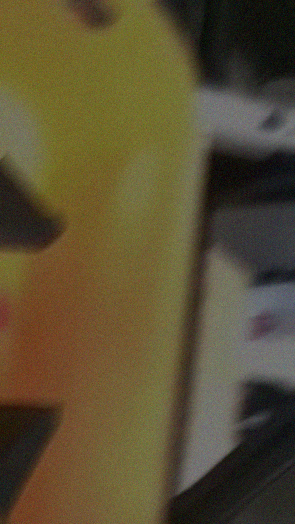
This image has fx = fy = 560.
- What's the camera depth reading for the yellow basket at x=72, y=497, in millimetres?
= 189
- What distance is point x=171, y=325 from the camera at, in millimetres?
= 198
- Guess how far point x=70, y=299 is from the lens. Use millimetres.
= 219
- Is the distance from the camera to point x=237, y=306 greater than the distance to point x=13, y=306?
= yes
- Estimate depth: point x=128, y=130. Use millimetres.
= 223
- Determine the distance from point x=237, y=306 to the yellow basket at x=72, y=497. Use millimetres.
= 286
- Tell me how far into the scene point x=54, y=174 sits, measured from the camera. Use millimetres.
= 242
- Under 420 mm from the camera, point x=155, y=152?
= yes
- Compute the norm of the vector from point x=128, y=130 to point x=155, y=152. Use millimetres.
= 15
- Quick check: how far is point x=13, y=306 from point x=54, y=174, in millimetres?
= 60
